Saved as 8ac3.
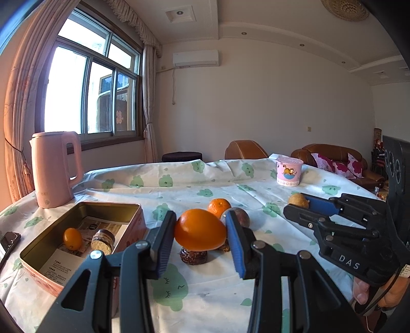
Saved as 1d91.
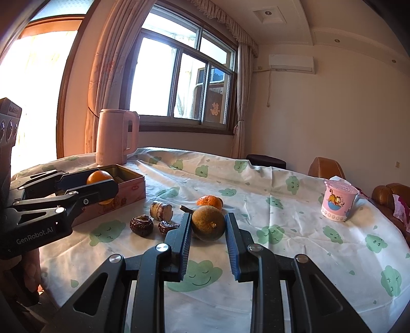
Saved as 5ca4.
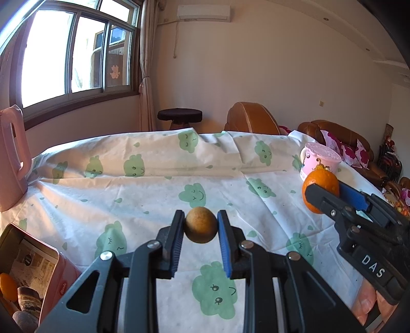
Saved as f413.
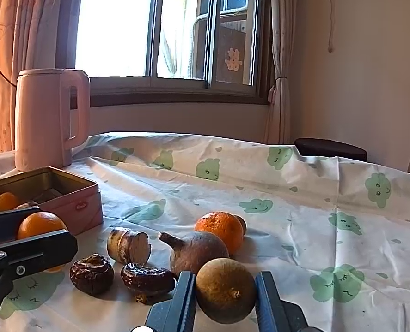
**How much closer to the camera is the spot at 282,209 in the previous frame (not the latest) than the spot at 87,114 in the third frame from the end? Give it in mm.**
621

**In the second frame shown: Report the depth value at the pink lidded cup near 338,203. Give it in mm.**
273

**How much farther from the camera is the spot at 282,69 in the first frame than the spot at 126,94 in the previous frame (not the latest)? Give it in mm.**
443

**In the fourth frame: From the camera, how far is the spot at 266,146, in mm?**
500

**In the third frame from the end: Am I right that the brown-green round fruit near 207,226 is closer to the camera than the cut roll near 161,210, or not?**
yes

